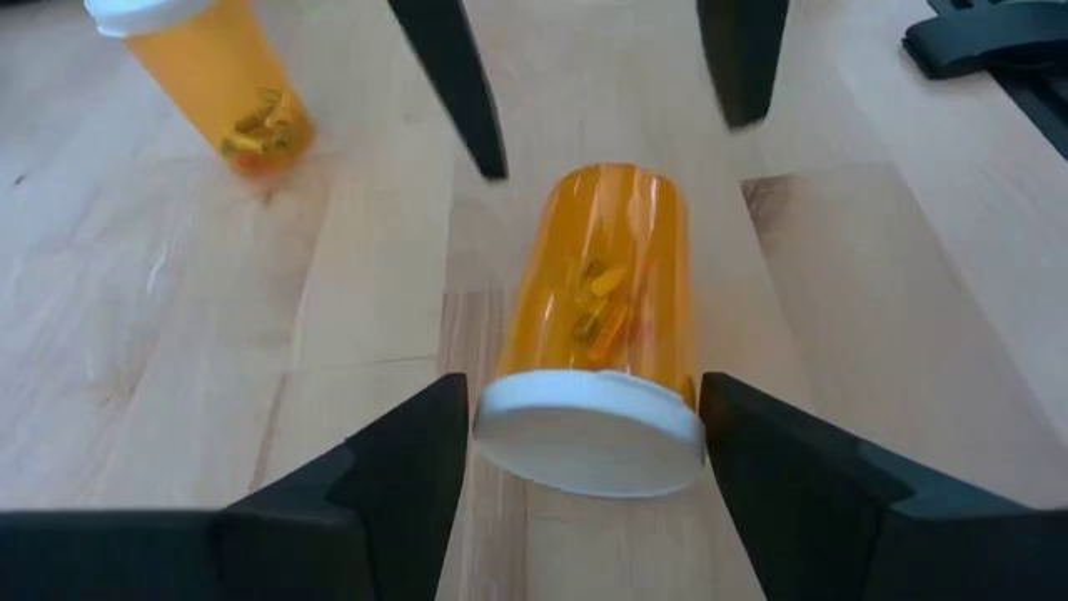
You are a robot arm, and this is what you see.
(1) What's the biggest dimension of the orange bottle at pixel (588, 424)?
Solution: Roughly 7.4 centimetres.
